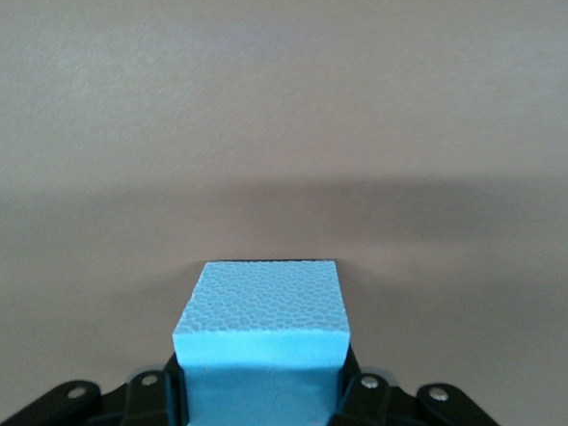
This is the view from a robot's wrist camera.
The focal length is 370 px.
From the look of it, the spot at pixel (188, 253) is 18.1 cm from the camera.
From the look of it, the spot at pixel (383, 223) is 17.6 cm from the camera.
From the look of it, the spot at pixel (224, 191) is 17.5 cm from the camera.
From the look of it, the spot at pixel (387, 210) is 17.5 cm from the camera.
From the look of it, the spot at pixel (133, 330) is 18.9 cm from the camera.
